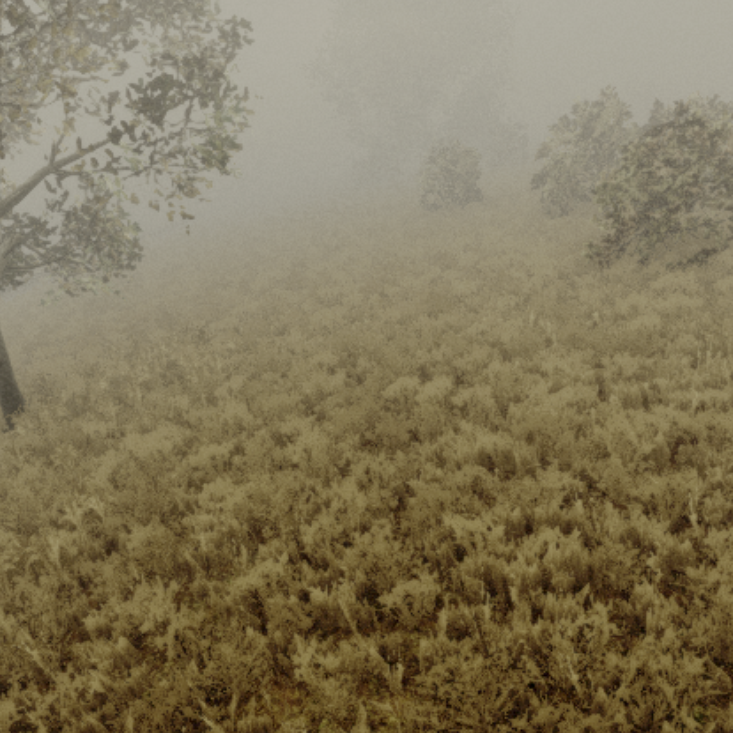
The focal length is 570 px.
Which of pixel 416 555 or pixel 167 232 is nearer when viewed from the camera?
pixel 416 555

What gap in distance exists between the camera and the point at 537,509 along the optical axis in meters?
5.44

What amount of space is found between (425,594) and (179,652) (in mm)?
2107

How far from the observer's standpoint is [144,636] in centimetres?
524

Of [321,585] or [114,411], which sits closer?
[321,585]

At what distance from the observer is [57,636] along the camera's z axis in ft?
16.4

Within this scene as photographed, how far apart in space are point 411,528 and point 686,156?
35.5 ft

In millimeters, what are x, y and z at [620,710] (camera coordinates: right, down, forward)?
(1550, 2125, 3602)

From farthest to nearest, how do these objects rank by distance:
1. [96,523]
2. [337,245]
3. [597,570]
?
[337,245] → [96,523] → [597,570]

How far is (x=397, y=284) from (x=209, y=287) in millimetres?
8046

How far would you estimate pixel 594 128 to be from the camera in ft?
59.7

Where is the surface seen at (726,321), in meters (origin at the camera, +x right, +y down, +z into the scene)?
(4.78, -0.60, 7.96)

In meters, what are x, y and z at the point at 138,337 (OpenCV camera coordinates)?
(-6.20, -0.79, 14.93)

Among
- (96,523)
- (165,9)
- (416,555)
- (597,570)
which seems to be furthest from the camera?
(165,9)

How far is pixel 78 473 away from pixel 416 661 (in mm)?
5859

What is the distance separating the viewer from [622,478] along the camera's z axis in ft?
18.6

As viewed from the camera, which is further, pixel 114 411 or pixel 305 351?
pixel 305 351

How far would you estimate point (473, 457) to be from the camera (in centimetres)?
668

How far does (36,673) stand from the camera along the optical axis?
190 inches

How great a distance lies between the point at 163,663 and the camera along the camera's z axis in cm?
490

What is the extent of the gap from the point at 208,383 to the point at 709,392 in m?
7.79

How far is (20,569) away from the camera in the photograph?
6008 mm
